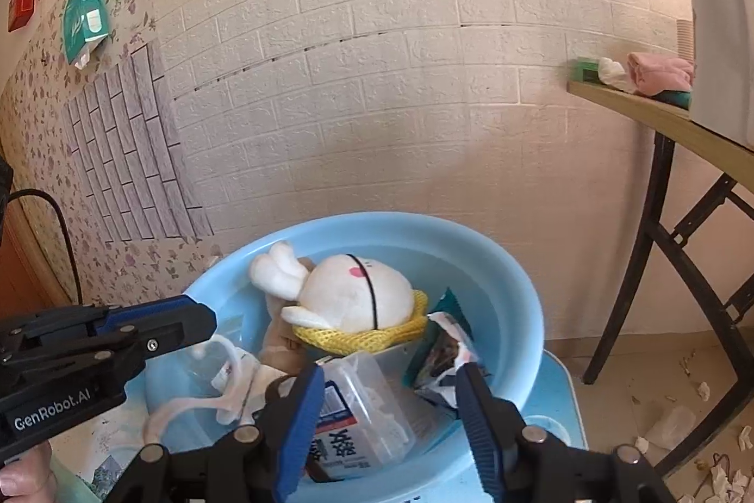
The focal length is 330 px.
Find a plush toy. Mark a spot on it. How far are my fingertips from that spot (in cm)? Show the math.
Where the fingertips would meet: at (393, 374), depth ≈ 12.9 cm
Plush toy: at (350, 295), depth ≈ 20.6 cm
Ahead = object depth − fingertip depth = 20.6 − 12.9 = 7.7 cm
Right of the fingertips ≈ -2.6 cm
Down from the fingertips ≈ -2.9 cm
Total distance = √(ahead² + right² + down²) = √(7.7² + (-2.6)² + (-2.9)²) = 8.6 cm
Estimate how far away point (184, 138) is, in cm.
67.2
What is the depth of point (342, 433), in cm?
12.7
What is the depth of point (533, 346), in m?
0.151
